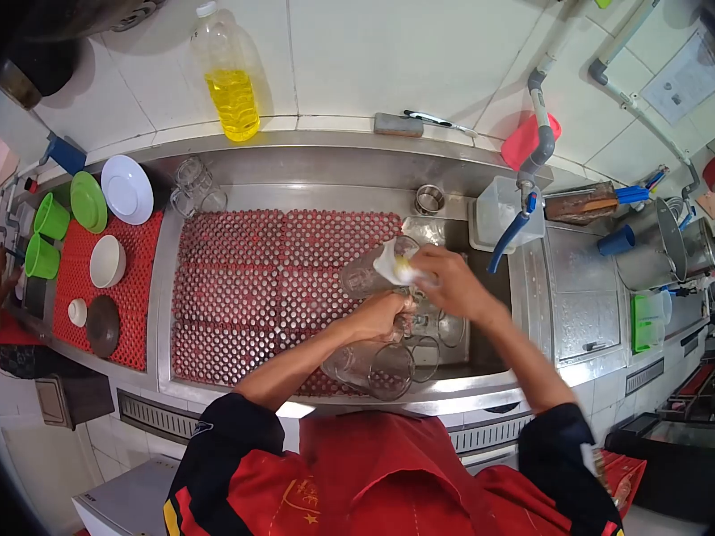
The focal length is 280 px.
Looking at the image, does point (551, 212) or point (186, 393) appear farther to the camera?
point (551, 212)

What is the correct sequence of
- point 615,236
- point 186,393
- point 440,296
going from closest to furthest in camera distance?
1. point 440,296
2. point 186,393
3. point 615,236

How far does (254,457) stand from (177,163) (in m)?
0.63

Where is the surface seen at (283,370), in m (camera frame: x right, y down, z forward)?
(-0.109, 0.149, 0.374)

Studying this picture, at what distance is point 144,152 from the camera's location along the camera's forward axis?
49.2cm

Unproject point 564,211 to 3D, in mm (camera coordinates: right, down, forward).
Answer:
(606, -169, 635)

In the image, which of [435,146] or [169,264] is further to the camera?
[169,264]

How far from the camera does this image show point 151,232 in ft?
1.99

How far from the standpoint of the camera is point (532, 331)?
601 mm

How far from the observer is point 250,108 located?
0.43 metres

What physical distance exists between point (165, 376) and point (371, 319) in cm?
54.6

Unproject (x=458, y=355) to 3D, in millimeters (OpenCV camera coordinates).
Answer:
(322, 282, 812)

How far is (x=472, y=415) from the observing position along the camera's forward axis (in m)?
1.25

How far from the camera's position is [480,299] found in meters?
0.34

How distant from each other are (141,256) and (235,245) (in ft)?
1.00

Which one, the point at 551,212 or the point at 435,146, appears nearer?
the point at 435,146

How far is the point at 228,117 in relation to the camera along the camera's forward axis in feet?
1.44

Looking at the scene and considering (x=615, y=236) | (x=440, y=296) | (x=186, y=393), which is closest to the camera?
(x=440, y=296)

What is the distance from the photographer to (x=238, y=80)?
37.6cm

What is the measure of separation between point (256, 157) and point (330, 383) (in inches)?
21.18

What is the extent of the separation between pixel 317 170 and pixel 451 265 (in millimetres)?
403

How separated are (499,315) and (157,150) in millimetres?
784

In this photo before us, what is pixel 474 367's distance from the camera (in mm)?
812
